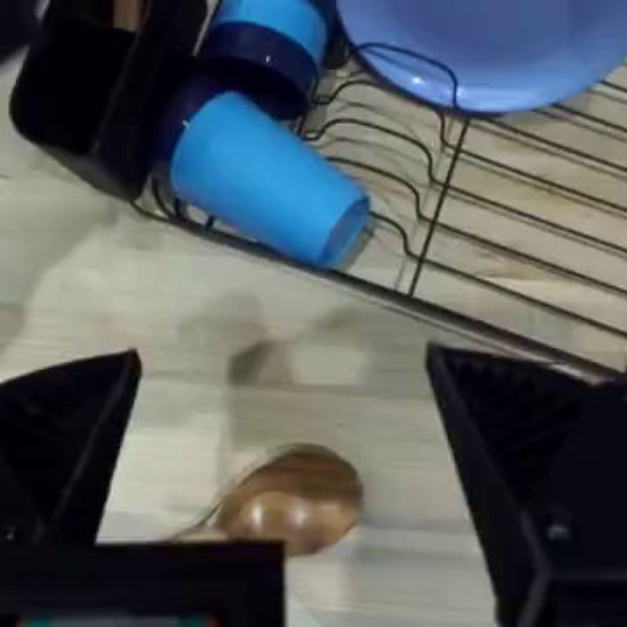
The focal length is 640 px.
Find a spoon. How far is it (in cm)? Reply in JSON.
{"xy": [284, 498], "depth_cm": 40.6}
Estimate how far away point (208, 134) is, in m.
0.359
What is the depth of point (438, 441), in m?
0.438
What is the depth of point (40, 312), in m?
0.450
